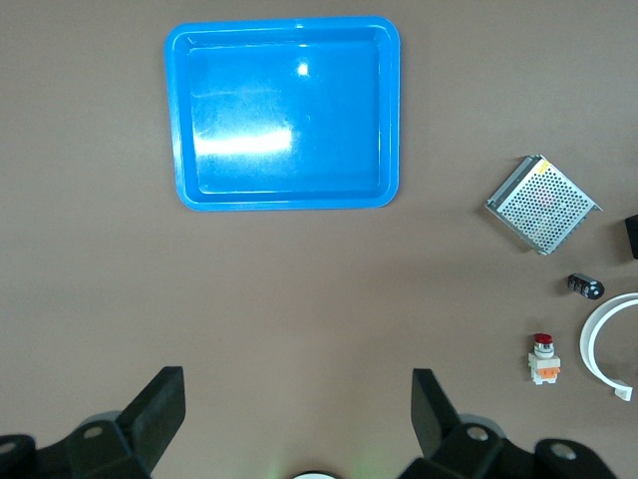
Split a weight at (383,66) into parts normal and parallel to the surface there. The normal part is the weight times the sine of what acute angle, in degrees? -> 36 degrees
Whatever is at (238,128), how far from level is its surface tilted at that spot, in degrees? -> 0 degrees
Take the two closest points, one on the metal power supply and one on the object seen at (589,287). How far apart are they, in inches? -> 3 in
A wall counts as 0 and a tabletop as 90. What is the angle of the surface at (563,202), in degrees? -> 89 degrees
